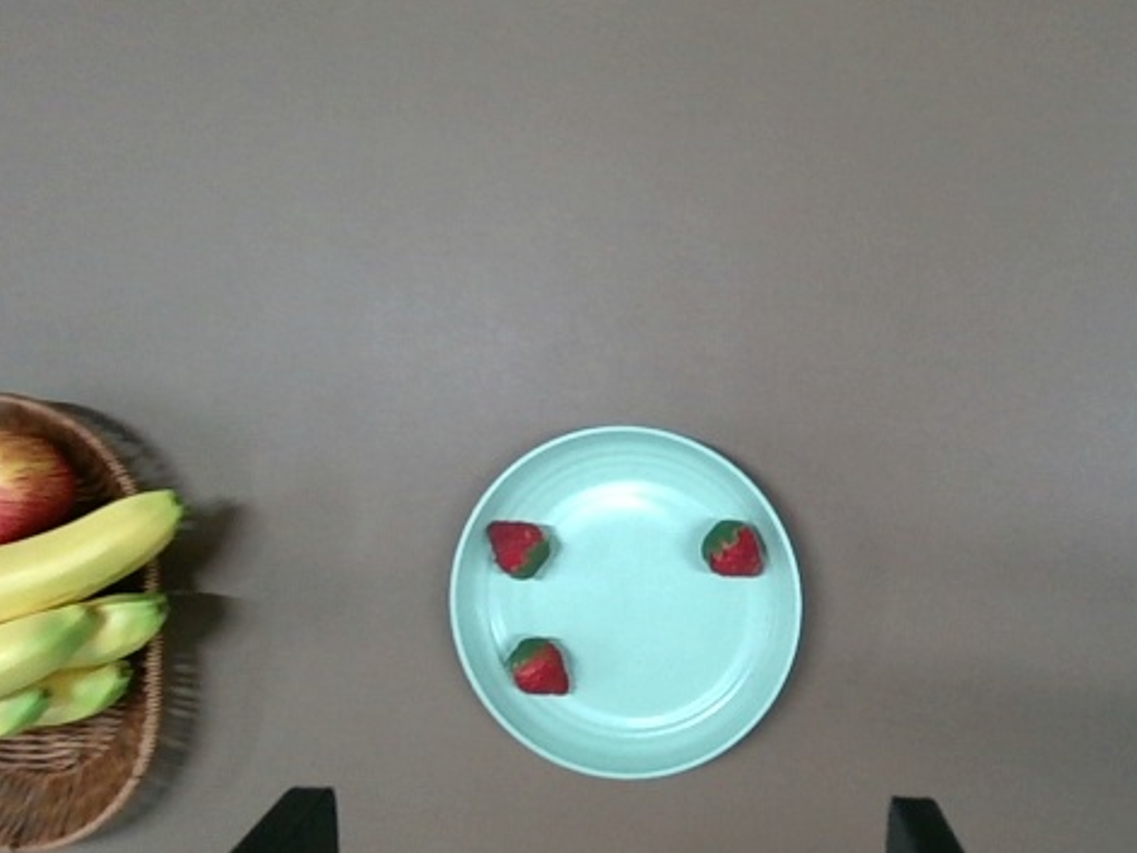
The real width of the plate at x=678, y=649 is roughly 20cm.
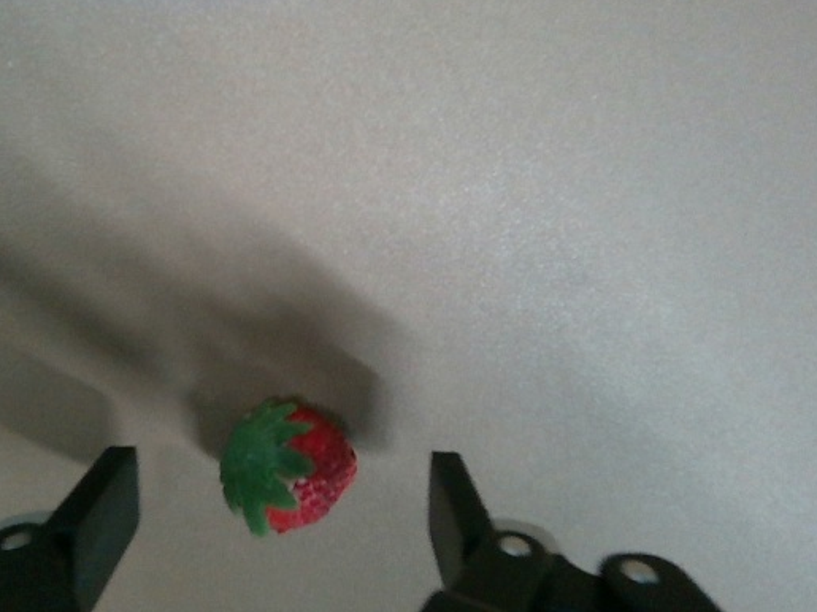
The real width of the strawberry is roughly 3cm.
